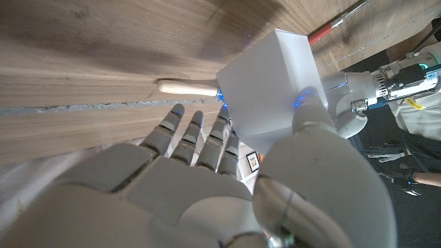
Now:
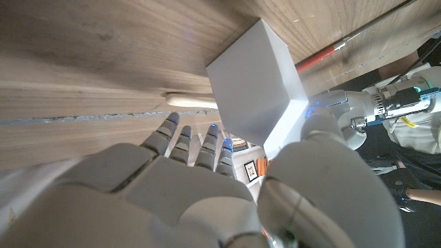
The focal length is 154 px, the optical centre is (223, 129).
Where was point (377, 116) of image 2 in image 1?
[379, 98]
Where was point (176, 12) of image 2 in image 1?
out of view
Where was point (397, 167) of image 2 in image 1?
[405, 154]
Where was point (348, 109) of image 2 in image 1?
[348, 91]
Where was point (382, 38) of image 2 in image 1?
[384, 14]
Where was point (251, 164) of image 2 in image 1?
[253, 155]
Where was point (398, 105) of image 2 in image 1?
[401, 85]
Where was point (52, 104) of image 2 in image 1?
[41, 92]
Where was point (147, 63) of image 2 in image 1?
[131, 44]
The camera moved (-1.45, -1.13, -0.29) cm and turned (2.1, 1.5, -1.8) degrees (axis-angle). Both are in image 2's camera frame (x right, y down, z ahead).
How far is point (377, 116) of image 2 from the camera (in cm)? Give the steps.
In image 1: (379, 98)
Lens distortion: small
Without the rotation = (379, 98) rotated by (-2.1, -1.5, 1.8) degrees = (371, 109)
Disparity in y = 109 − 116 = -7 px, too small to triangulate
Estimated depth ≈ 30.3 cm
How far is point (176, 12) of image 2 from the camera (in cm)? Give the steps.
In image 1: out of view, so can't triangulate
Estimated depth ≈ 10.7 cm
